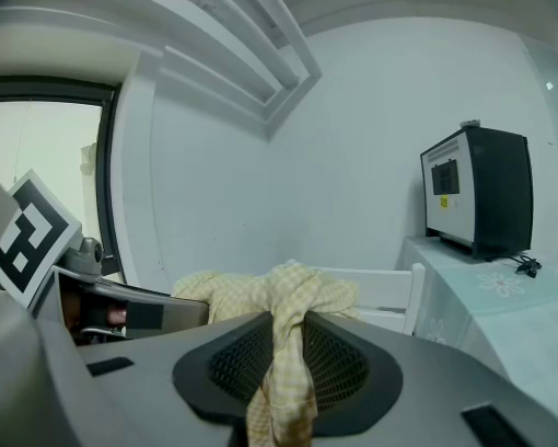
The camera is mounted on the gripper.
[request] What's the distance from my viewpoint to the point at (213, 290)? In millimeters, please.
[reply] 139
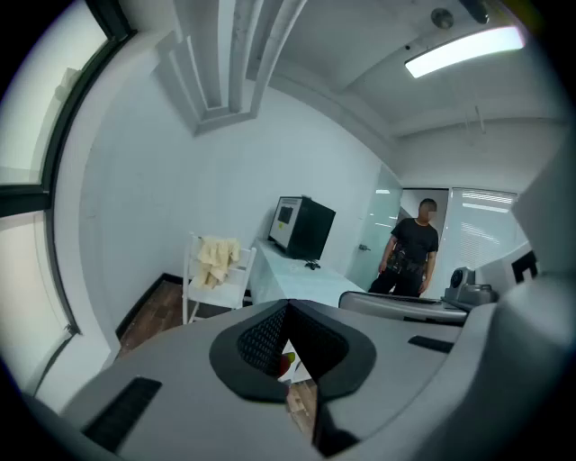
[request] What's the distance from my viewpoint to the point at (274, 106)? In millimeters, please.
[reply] 1234
